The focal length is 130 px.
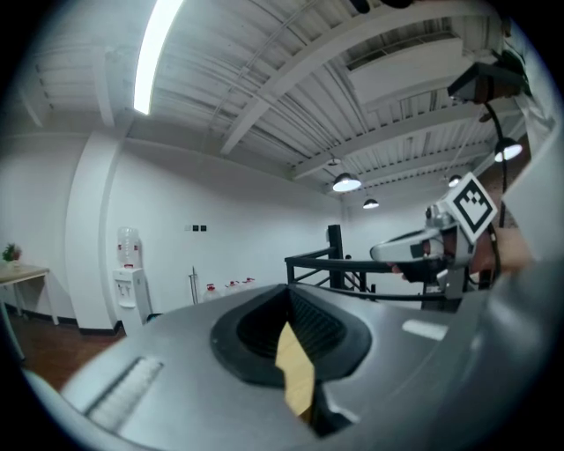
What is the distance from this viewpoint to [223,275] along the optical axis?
1.867 m

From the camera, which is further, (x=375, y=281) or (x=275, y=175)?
(x=375, y=281)

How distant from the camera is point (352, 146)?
6.866 ft

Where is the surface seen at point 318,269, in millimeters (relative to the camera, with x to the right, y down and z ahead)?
(273, 349, 955)

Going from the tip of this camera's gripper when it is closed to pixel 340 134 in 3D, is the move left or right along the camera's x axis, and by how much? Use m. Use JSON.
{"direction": "right", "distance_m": 1.037}

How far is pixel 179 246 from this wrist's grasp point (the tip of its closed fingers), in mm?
1992

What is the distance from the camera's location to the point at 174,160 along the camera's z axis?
1.498m

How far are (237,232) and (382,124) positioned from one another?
123.42 inches

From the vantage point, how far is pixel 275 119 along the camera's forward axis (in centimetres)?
169.1

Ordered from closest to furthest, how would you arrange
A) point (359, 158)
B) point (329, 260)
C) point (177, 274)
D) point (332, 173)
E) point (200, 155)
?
point (329, 260), point (177, 274), point (200, 155), point (359, 158), point (332, 173)

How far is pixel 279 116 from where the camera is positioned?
1647 millimetres

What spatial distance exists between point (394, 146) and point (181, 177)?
4.125 metres

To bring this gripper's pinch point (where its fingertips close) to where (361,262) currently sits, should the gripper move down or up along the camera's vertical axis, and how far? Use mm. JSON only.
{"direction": "down", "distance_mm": 192}

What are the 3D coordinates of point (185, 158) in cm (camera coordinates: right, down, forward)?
(-145.7, -96.8, 160.8)

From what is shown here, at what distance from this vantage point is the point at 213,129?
170.9cm

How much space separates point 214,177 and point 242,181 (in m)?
0.511

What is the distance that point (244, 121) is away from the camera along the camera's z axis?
4.603 ft

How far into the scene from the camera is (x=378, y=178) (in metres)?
3.255

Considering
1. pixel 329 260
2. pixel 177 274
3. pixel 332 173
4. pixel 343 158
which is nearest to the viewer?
pixel 329 260

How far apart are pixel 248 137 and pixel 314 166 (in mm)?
1496

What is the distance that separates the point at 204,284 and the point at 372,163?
4.527 metres

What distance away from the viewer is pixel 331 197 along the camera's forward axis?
4.756 meters

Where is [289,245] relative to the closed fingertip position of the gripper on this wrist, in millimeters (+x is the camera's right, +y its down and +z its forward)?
(145, 438, 2801)

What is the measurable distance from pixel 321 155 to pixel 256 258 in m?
2.495

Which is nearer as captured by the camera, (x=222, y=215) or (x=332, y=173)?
(x=222, y=215)

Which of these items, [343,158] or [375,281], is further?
[375,281]

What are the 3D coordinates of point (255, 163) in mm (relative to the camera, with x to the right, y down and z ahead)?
(-543, -1188, 2452)
